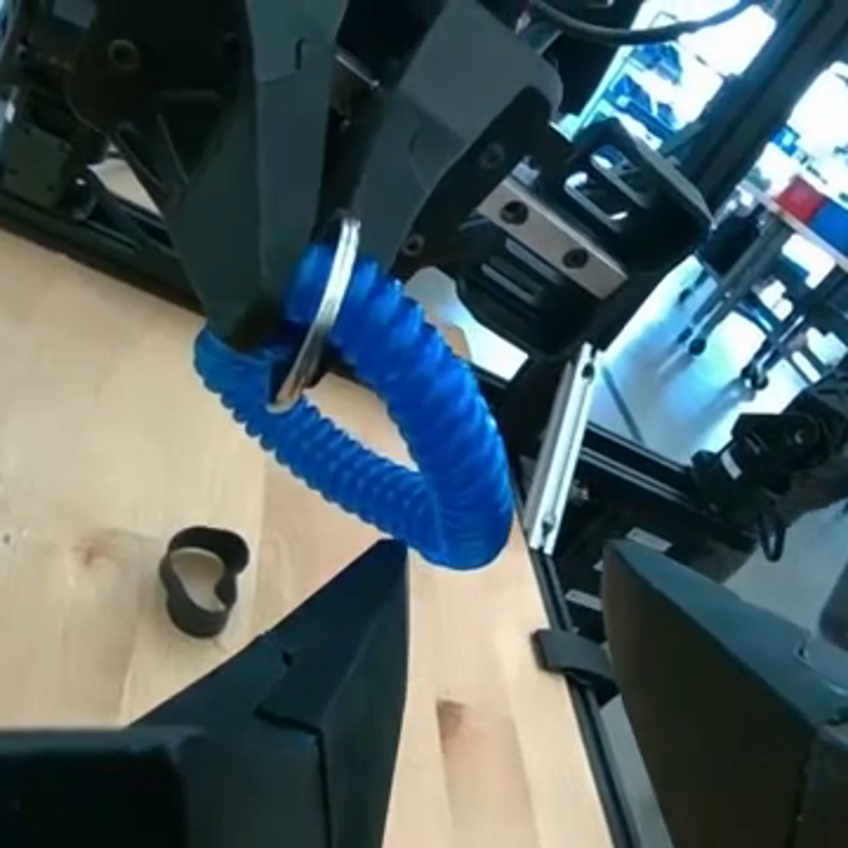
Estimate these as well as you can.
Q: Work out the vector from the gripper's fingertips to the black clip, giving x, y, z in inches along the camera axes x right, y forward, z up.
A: (-4.2, 7.9, -2.3)
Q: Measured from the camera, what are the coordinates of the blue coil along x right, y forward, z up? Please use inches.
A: (0.0, 3.8, -0.4)
